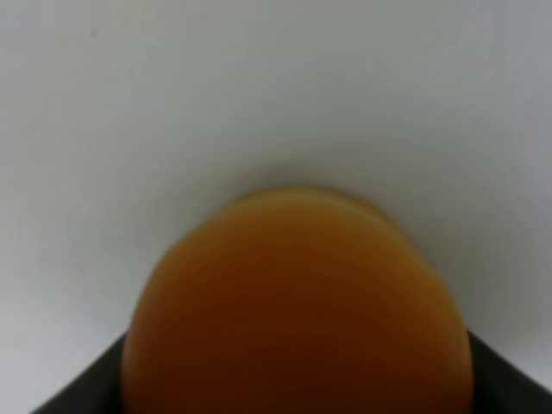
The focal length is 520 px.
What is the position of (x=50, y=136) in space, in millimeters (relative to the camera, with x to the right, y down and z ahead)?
(-50, -17, 118)

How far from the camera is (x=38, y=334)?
135 mm

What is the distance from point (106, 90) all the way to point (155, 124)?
0.041 feet

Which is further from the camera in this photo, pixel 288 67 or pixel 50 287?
pixel 50 287

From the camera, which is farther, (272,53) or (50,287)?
(50,287)

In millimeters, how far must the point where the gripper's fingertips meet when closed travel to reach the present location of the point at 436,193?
47

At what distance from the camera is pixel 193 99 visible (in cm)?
11.3

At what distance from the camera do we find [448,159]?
11.4cm

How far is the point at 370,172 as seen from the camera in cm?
11.6

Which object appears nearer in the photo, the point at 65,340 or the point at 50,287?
the point at 65,340

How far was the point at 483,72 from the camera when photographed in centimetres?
10.8

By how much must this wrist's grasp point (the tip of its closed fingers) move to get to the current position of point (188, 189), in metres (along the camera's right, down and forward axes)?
(-0.025, -0.036, 0.000)

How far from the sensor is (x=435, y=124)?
0.367 ft

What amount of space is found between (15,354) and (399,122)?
0.113m

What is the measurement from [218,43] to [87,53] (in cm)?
2.8

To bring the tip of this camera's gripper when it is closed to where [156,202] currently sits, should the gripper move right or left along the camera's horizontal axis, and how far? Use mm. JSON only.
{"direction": "left", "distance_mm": 32}

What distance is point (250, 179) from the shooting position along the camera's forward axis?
0.118 metres

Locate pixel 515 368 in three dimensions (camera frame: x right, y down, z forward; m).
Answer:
(0.048, 0.032, 0.105)

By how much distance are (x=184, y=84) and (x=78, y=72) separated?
0.075 feet

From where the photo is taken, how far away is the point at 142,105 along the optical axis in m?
0.114

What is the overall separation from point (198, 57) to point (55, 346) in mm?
65

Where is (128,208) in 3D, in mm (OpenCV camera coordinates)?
(-34, -1, 122)

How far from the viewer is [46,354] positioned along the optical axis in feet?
0.325

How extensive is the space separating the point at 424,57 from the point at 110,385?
0.300ft
